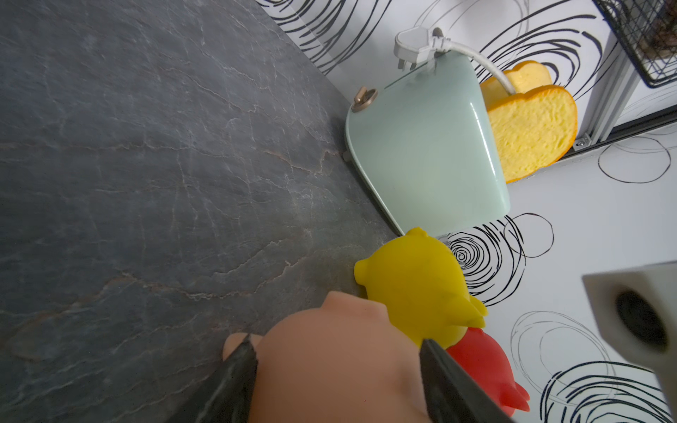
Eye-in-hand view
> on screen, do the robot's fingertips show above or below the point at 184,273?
Below
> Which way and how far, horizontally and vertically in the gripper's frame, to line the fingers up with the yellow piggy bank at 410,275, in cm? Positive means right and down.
7.0, 6.2
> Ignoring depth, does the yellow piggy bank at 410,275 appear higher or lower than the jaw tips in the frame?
Higher
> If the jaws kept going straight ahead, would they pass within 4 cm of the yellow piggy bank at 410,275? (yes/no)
No
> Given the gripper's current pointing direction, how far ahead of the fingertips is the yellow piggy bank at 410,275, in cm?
11.3
